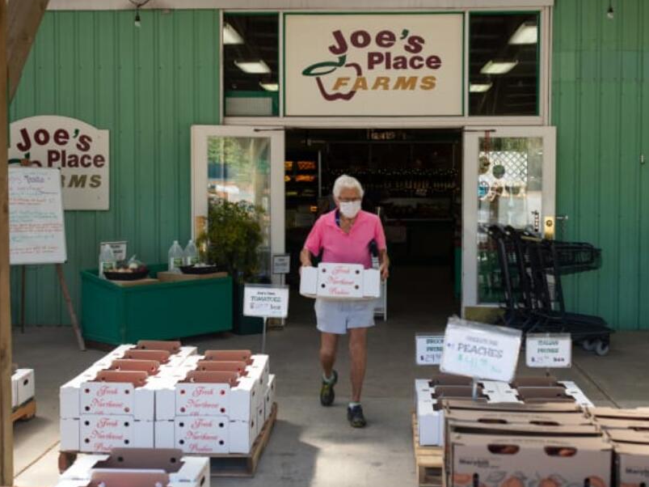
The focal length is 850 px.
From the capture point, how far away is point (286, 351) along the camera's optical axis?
27.8ft

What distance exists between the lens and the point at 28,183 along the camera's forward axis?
8.02 metres

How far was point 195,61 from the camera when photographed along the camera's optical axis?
965 centimetres

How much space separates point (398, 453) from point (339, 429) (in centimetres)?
62

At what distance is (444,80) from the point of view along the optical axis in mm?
9488

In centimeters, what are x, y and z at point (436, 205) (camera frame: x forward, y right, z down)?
(1623, 216, -72)

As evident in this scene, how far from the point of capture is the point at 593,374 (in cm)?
752

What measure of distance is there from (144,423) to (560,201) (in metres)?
5.94

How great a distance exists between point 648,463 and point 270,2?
7.55m

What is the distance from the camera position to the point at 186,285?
8.64 metres

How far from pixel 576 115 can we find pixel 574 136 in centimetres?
24

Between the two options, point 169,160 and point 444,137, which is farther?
point 444,137

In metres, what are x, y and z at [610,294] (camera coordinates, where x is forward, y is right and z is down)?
(9.53, 3.24, 0.57)

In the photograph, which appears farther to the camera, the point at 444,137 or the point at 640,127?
the point at 444,137

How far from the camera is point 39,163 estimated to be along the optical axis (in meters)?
9.65

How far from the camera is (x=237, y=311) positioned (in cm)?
912

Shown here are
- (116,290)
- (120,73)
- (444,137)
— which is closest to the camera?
(116,290)

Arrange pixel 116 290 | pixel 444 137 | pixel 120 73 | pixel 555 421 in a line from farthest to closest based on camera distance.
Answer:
pixel 444 137, pixel 120 73, pixel 116 290, pixel 555 421

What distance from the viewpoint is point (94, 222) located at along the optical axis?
9.82 metres

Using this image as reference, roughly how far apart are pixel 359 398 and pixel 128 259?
4.47 meters

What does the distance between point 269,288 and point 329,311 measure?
457mm

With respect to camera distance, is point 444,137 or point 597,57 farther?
point 444,137

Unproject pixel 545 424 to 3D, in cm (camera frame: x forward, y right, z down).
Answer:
(349, 91, 74)
